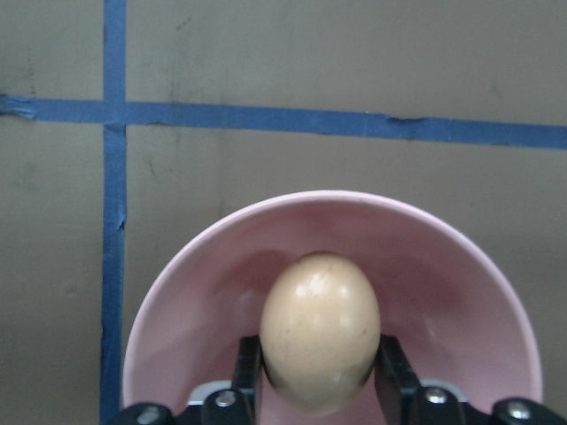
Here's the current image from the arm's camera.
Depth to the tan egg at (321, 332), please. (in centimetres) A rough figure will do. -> Close to 14 centimetres.
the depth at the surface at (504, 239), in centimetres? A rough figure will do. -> Looks like 18 centimetres.
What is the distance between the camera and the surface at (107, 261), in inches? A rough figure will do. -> Approximately 7 inches.
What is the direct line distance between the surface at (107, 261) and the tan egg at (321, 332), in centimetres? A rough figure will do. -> Close to 11 centimetres.
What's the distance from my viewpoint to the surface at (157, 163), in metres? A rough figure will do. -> About 0.18 metres from the camera.
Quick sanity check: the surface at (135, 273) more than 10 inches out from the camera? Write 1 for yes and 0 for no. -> 0
